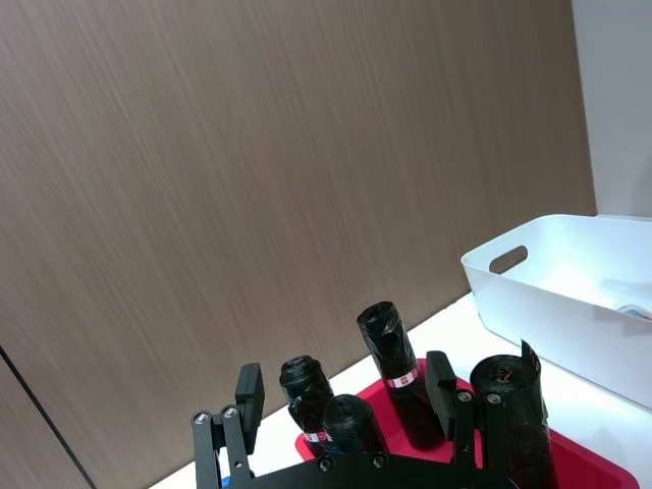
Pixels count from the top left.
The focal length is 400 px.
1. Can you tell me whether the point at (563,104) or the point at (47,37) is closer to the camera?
the point at (47,37)
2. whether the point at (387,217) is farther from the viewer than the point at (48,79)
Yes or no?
yes
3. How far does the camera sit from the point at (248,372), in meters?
0.180 meters
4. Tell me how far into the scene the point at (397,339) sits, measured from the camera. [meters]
0.402 meters
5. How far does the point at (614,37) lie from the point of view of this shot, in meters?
0.705 meters
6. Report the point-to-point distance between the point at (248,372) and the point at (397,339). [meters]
0.249 meters
